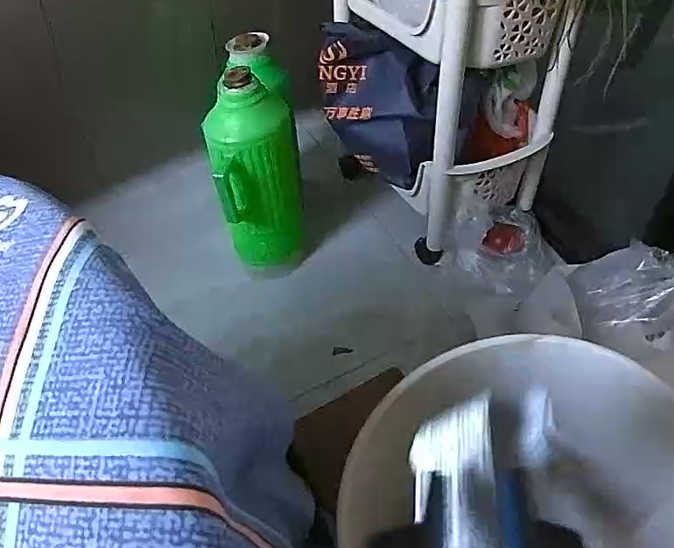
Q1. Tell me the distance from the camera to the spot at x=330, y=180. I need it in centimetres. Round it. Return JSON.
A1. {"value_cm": 108}

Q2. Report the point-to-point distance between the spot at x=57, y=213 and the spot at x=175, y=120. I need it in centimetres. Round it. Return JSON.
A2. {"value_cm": 91}

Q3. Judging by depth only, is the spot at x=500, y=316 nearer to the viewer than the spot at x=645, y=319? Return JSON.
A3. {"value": false}

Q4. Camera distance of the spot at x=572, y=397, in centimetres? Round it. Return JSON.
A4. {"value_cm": 28}

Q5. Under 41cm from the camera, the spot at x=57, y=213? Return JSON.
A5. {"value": true}

